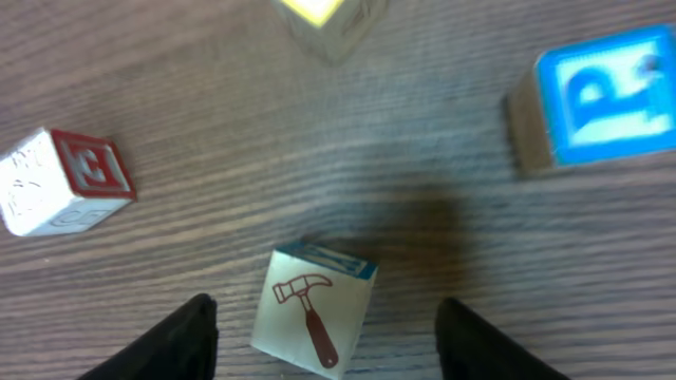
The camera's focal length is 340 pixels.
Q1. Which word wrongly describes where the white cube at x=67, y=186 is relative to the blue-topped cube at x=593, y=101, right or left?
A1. Right.

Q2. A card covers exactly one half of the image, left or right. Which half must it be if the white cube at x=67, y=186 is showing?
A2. Right.

